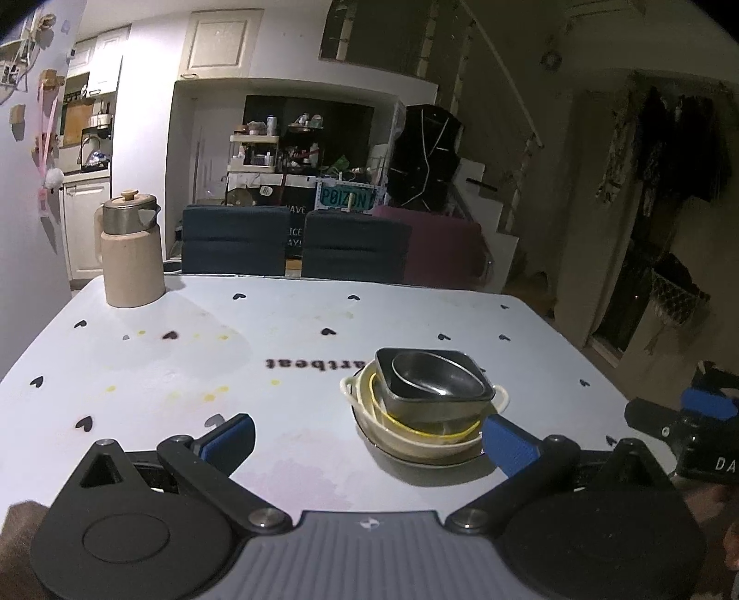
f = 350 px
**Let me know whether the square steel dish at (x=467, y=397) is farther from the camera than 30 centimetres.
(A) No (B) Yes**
B

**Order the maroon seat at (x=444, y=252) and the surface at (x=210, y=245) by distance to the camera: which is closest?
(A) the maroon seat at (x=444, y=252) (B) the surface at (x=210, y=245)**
B

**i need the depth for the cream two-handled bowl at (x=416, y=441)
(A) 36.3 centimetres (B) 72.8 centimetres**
A

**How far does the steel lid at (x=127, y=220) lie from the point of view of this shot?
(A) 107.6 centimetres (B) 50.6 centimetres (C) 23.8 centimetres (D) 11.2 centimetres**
B

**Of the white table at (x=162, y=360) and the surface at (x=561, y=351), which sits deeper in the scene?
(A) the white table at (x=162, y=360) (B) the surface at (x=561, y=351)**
B

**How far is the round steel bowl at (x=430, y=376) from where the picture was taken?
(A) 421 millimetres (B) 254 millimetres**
A

